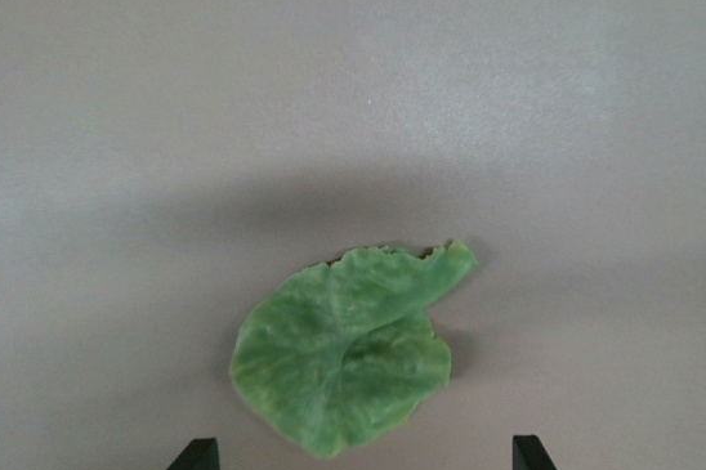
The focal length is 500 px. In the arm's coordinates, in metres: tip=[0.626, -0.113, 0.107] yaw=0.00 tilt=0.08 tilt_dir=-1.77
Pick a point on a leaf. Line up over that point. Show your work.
Leaf: at (338, 356)
Spot straight below the gripper: (381, 333)
Gap right in the image ≈ -0.024 m
Gap up in the image ≈ -0.014 m
Image right, in the arm's axes = (cos(yaw), sin(yaw)) = (cos(0.00), sin(0.00)) = (1.000, 0.000)
Image up, in the arm's axes = (-sin(yaw), cos(yaw)) = (0.000, 1.000)
Move = gap right × image right + gap up × image up = -0.024 × (1.000, 0.000) + (-0.014) × (0.000, 1.000) = (-0.024, -0.014) m
Goal = tip + move = (0.626, -0.113) + (-0.024, -0.014) = (0.602, -0.127) m
Length of the move = √((-0.024)² + (-0.014)²) = 0.028 m
Lined up already (within 0.02 m)? 0.028 ≥ 0.02, so no
